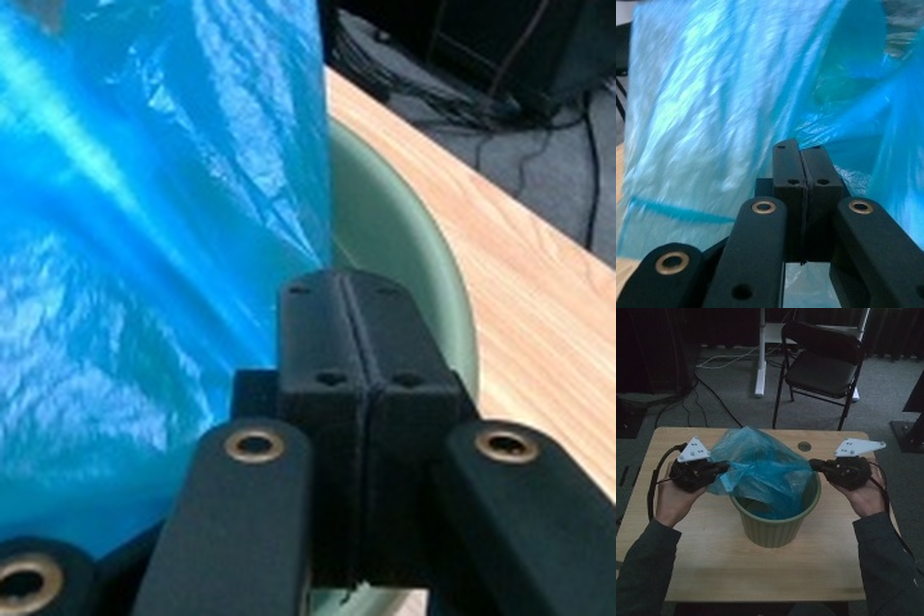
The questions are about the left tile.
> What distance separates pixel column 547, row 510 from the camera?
roughly 2.5 in
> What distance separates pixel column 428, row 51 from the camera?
roughly 65.7 in
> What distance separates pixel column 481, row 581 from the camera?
roughly 2.7 in
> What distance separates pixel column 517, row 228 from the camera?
roughly 20.2 in
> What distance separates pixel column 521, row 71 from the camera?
roughly 62.9 in
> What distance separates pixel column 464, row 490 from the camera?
roughly 2.7 in
